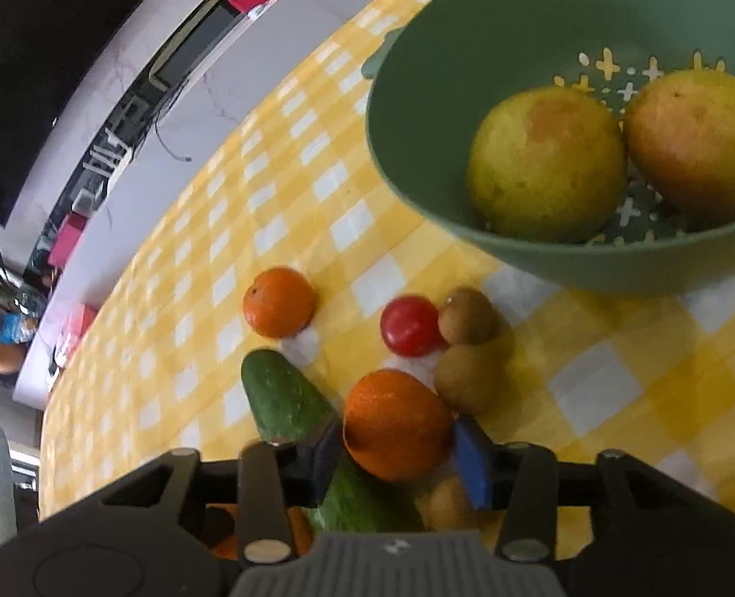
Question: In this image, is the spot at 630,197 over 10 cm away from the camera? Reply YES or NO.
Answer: YES.

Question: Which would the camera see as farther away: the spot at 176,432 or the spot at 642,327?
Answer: spot at 176,432

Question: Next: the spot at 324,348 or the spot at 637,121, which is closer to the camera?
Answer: spot at 637,121

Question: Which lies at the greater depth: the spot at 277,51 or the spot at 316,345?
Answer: spot at 277,51

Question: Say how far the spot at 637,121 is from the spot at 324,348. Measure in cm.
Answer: 19.1

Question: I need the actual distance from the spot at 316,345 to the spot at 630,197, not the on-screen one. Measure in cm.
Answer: 18.1

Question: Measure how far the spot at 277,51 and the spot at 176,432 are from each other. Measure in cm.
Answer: 149.0

